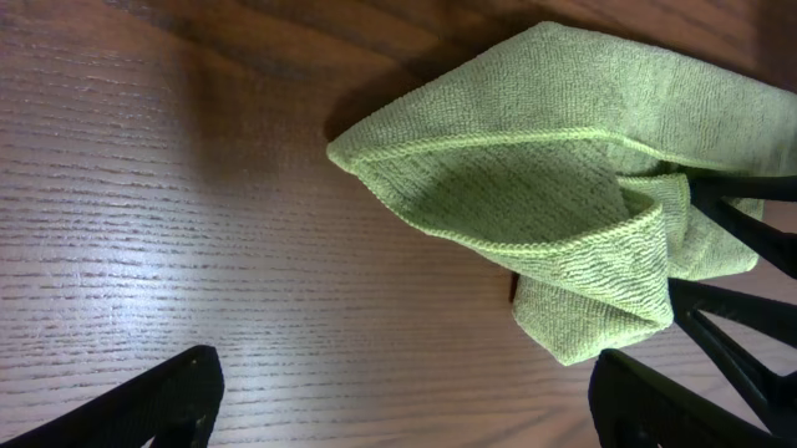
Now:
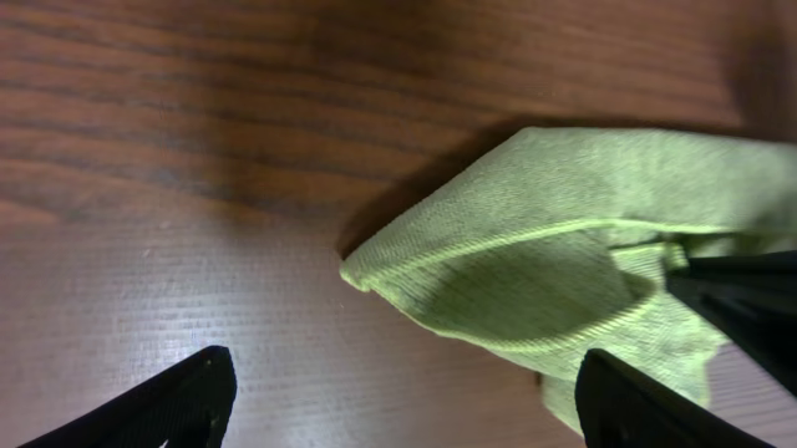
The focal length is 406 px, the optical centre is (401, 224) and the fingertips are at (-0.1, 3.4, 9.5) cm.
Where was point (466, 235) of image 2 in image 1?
[470, 126]
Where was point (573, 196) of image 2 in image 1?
[586, 101]
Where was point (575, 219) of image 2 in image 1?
[585, 127]
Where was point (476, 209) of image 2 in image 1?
[484, 100]
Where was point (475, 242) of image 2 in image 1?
[478, 134]
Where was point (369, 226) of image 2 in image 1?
[361, 106]
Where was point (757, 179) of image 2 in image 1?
[756, 120]
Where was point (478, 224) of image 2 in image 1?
[484, 116]
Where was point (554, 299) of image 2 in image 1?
[550, 208]
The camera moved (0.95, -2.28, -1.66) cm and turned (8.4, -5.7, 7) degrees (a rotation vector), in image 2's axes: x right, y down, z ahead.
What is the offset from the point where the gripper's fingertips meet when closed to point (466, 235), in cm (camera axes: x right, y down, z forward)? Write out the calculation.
Same point in image 1: (470, 126)
Lens distortion: small
Corrected for the turn = (470, 126) rotated by (-8.4, 5.7, -7) degrees = (501, 176)
Shift in y = 176 − 235 = -59 px
Pixels from centre = 176 − 224 = -48 px
Depth = (focal length × move down − pixels from centre × move ahead) ÷ shift = (406 × (-2.28) − (-48) × (-1.66)) ÷ (-59) = (-925.68 − 79.68) ÷ (-59) = -1005.36 ÷ (-59) = 17.0 cm
Right of the camera = (x − centre x) × depth ÷ focal length = (466 − 401) × 17.0 ÷ 406 = 2.7 cm
Down from the camera = (y − centre y) × depth ÷ focal length = (235 − 224) × 17.0 ÷ 406 = 0.5 cm
From the fingertips = (right, down, depth) − fingertips = (2.7, 0.5, 17.0) − (-0.1, 3.4, 9.5) = (2.8, -2.9, 7.5) cm
Between the fingers? no
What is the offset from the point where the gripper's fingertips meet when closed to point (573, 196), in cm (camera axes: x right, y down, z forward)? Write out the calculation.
Same point in image 1: (586, 101)
Lens distortion: small
Corrected for the turn = (586, 101) rotated by (-8.4, 5.7, -7) degrees = (616, 135)
Shift in y = 135 − 196 = -61 px
Pixels from centre = 135 − 224 = -89 px
Depth = (focal length × move down − pixels from centre × move ahead) ÷ shift = (406 × (-2.28) − (-89) × (-1.66)) ÷ (-61) = (-925.68 − 147.74) ÷ (-61) = -1073.42 ÷ (-61) = 17.6 cm
Right of the camera = (x − centre x) × depth ÷ focal length = (573 − 401) × 17.6 ÷ 406 = 7.5 cm
Down from the camera = (y − centre y) × depth ÷ focal length = (196 − 224) × 17.6 ÷ 406 = -1.2 cm
From the fingertips = (right, down, depth) − fingertips = (7.5, -1.2, 17.6) − (-0.1, 3.4, 9.5) = (7.6, -4.6, 8.1) cm
Between the fingers? no
